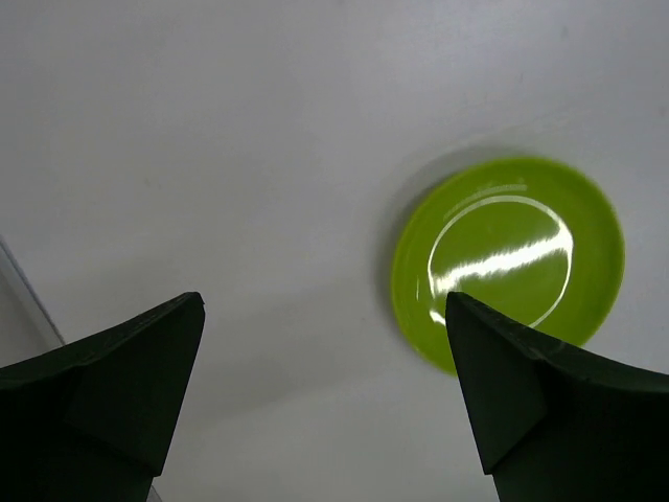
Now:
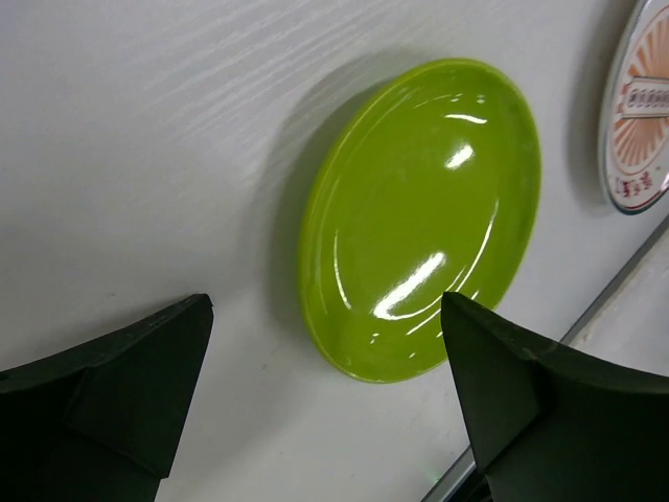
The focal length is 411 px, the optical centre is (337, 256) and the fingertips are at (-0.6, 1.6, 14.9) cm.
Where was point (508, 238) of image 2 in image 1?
[585, 306]
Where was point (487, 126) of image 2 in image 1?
[566, 212]
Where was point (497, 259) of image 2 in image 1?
[571, 320]
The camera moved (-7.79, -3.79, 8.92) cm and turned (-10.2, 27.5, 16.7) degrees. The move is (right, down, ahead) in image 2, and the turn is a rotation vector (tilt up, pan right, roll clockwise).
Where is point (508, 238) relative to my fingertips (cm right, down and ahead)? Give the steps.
In image 1: (585, 306)
Lens distortion: small
Without the rotation = (585, 306) rotated by (10.2, -27.5, -16.7) degrees = (359, 194)
Parallax in x = 359 - 508 = -149 px
Pixels from centre = 359 - 337 = 22 px
Depth = (focal length * move right - pixels from centre * move ahead) / parallax = (411 * (-7.79) - 22 * 8.92) / (-149) = (-3201.69 - 196.24) / (-149) = -3397.93 / (-149) = 22.8 cm
Right of the camera = (x - centre x) * depth / focal length = (508 - 337) * 22.8 / 411 = 9.5 cm
Down from the camera = (y - centre y) * depth / focal length = (238 - 256) * 22.8 / 411 = -1.0 cm
Offset = (right, down, depth) - fingertips = (9.5, -1.0, 22.8) - (-0.6, 1.6, 14.9) = (10.1, -2.6, 7.9) cm
Between the fingers? no
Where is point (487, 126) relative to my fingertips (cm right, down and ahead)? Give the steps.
In image 1: (566, 212)
Lens distortion: small
Without the rotation = (566, 212) rotated by (10.2, -27.5, -16.7) degrees = (325, 113)
Parallax in x = 325 - 487 = -162 px
Pixels from centre = 325 - 337 = -12 px
Depth = (focal length * move right - pixels from centre * move ahead) / parallax = (411 * (-7.79) - (-12) * 8.92) / (-162) = (-3201.69 - (-107.04)) / (-162) = -3094.65 / (-162) = 19.1 cm
Right of the camera = (x - centre x) * depth / focal length = (487 - 337) * 19.1 / 411 = 7.0 cm
Down from the camera = (y - centre y) * depth / focal length = (126 - 256) * 19.1 / 411 = -6.0 cm
Offset = (right, down, depth) - fingertips = (7.0, -6.0, 19.1) - (-0.6, 1.6, 14.9) = (7.6, -7.6, 4.2) cm
Between the fingers? no
